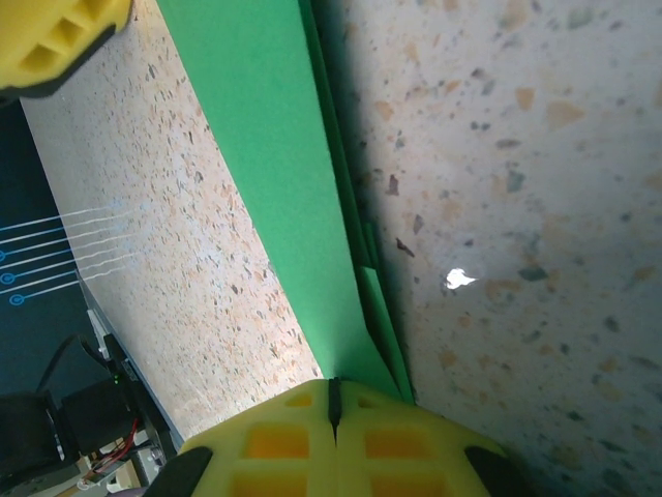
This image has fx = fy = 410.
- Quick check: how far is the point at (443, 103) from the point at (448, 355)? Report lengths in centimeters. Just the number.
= 3.9
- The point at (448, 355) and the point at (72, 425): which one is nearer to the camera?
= point at (448, 355)
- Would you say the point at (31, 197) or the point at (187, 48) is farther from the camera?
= point at (31, 197)
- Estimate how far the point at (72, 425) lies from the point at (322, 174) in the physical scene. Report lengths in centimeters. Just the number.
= 43.4
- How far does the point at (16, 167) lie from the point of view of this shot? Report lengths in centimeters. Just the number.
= 57.3
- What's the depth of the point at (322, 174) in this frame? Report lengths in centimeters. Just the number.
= 7.2
